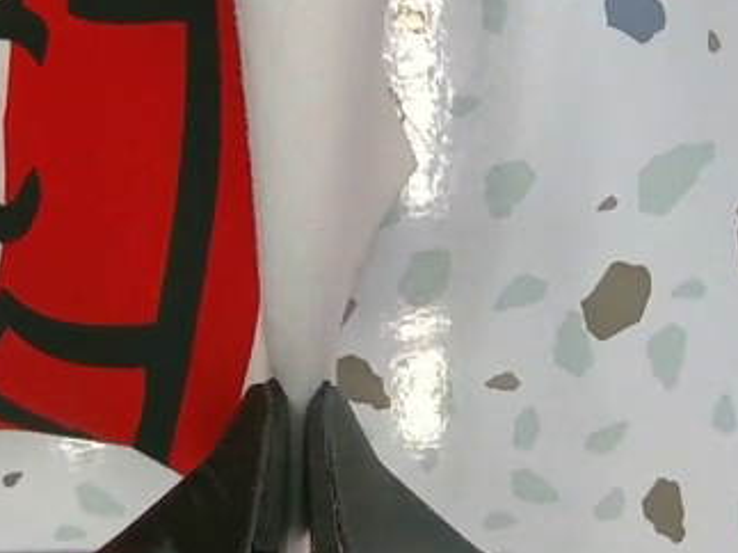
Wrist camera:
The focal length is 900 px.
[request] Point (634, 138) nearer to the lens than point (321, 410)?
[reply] No
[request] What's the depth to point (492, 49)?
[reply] About 22.1 cm
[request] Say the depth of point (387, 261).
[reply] About 23.1 cm
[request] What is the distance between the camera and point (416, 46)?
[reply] About 21.9 cm
